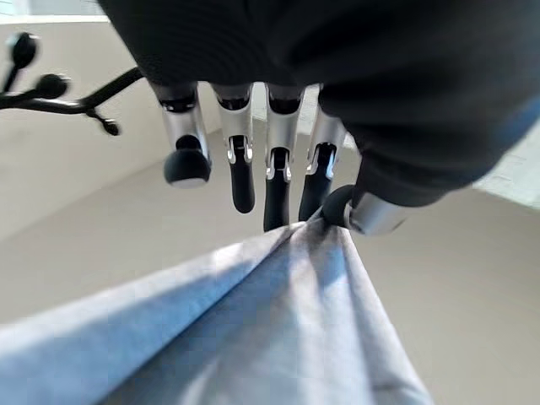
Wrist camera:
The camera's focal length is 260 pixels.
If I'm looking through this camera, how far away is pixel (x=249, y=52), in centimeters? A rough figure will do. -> It's about 7 cm away.
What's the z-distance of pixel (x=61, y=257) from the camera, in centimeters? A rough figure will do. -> About 62 cm from the camera.
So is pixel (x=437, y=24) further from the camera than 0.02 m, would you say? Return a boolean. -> true
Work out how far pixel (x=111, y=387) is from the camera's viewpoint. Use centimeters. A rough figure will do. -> It's roughly 16 cm from the lens.
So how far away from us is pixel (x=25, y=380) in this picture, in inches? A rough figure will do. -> Close to 5 in.
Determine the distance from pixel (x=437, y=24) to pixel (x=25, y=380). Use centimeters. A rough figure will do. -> Just about 21 cm.
